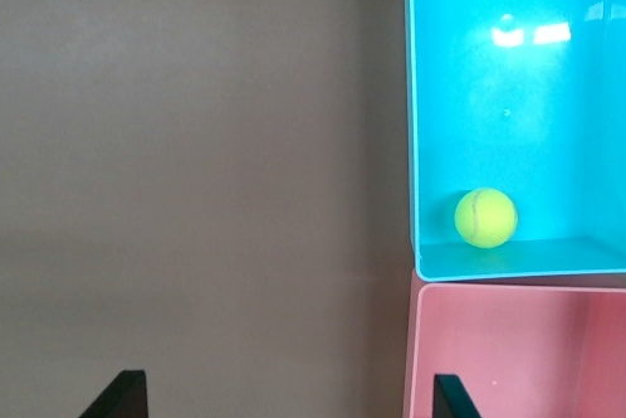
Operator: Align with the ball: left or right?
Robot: Right
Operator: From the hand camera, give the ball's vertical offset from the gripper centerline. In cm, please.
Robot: 0.8 cm up
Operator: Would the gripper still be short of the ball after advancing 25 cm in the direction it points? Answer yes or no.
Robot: Yes
